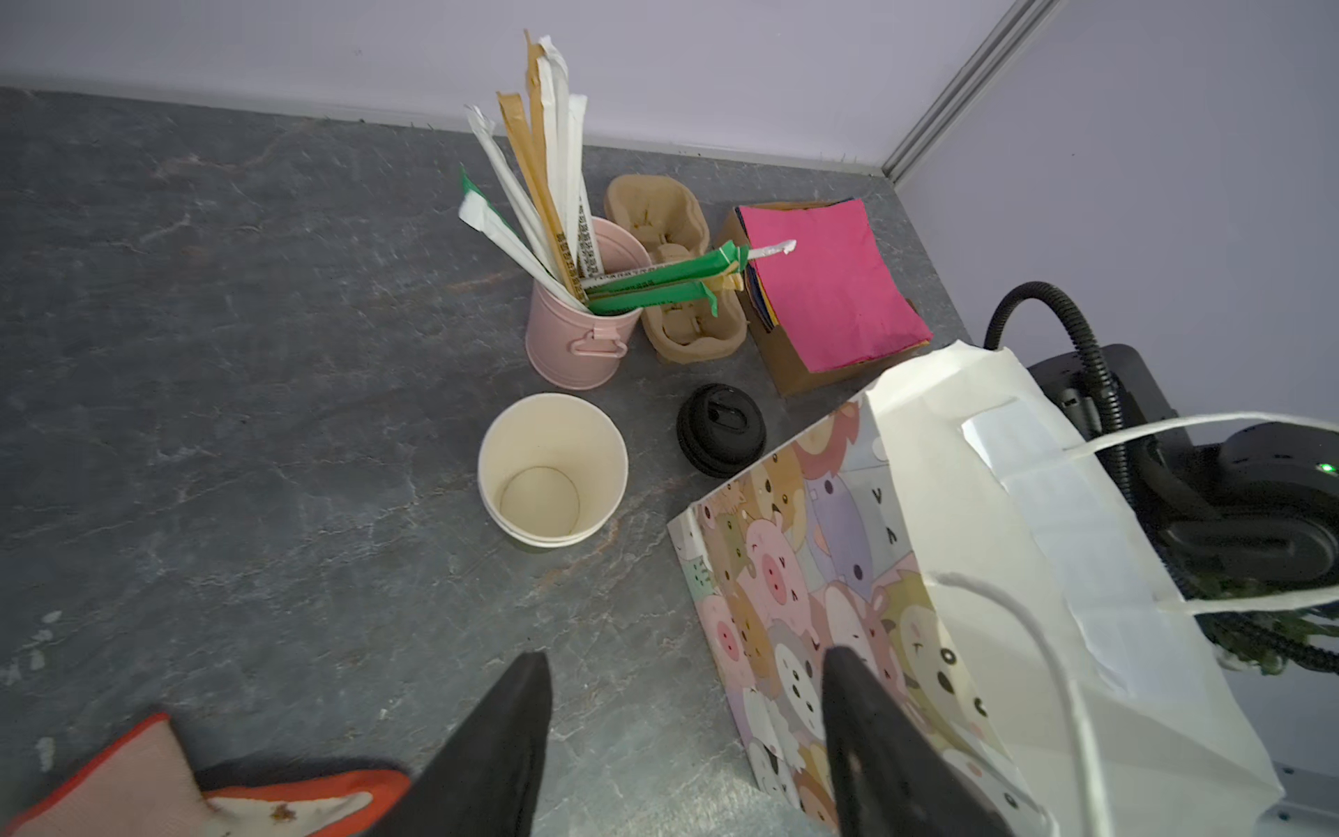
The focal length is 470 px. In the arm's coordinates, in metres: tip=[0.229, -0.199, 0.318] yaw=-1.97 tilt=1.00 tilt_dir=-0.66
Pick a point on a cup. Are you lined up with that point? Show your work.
Cup: at (602, 464)
Going straight down, the gripper lands at: (525, 677)
Offset right in the picture ~ 0.026 m
Offset up in the picture ~ 0.125 m
Picture right, in the arm's axes = (cos(yaw), sin(yaw)) = (cos(-1.97), sin(-1.97)) = (-0.389, -0.921)
Picture up, in the arm's axes = (-sin(yaw), cos(yaw)) = (0.921, -0.389)
Move = offset right * picture right + offset up * picture up = 0.026 * (-0.389, -0.921) + 0.125 * (0.921, -0.389) = (0.105, -0.073) m
New position = tip + move = (0.229, -0.199) + (0.105, -0.073) = (0.334, -0.272) m
Distance to move = sqrt(0.105**2 + (-0.073)**2) = 0.128 m
Lined up (within 0.02 m)? 0.128 >= 0.02, so no
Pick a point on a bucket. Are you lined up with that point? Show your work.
Bucket: at (572, 347)
Going straight down, the gripper lands at: (525, 677)
Offset right in the picture ~ 0.000 m
Offset up in the picture ~ 0.219 m
Picture right, in the arm's axes = (cos(yaw), sin(yaw)) = (cos(-1.97), sin(-1.97)) = (-0.389, -0.921)
Picture up, in the arm's axes = (-sin(yaw), cos(yaw)) = (0.921, -0.389)
Move = offset right * picture right + offset up * picture up = 0.000 * (-0.389, -0.921) + 0.219 * (0.921, -0.389) = (0.202, -0.085) m
New position = tip + move = (0.229, -0.199) + (0.202, -0.085) = (0.431, -0.284) m
Distance to move = sqrt(0.202**2 + (-0.085)**2) = 0.219 m
Lined up (within 0.02 m)? 0.219 >= 0.02, so no
